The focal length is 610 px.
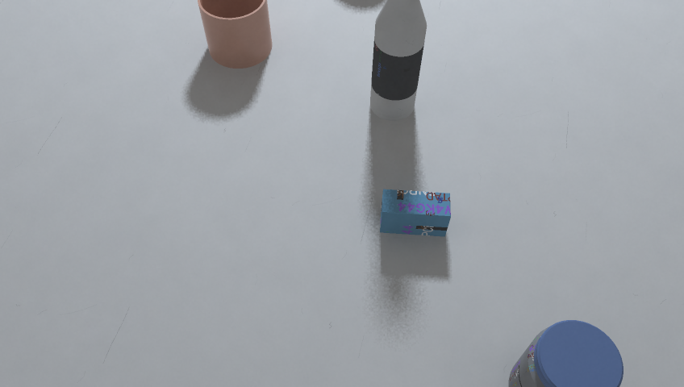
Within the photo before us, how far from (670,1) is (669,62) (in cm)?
13.9

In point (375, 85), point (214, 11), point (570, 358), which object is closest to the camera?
point (570, 358)

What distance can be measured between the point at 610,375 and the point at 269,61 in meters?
0.590

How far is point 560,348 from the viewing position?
1.762 feet

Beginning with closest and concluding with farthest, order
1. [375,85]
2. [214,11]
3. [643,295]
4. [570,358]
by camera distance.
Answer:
[570,358]
[643,295]
[375,85]
[214,11]

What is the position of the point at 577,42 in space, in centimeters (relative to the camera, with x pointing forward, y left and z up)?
(89.7, -34.4, 22.1)

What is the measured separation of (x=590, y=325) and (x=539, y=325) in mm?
110

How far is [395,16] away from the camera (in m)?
0.681

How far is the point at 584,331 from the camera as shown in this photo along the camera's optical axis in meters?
0.546

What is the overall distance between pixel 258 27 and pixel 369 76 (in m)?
0.165

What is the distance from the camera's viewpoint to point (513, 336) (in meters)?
0.649

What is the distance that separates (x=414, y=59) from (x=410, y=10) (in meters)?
0.068

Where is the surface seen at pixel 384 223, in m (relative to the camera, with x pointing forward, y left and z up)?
(0.699, -0.048, -0.034)

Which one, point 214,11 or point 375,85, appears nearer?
point 375,85

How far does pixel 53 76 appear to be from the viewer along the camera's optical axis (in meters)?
0.853

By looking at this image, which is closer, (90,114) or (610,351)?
(610,351)

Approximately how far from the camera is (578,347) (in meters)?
0.538

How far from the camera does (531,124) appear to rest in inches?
31.90

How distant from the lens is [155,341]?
643 mm

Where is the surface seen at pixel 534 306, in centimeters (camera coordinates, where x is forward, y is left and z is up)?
(66.8, -20.9, -12.3)

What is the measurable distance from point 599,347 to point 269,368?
317 millimetres

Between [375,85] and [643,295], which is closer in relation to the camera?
[643,295]

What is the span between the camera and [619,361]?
531 mm
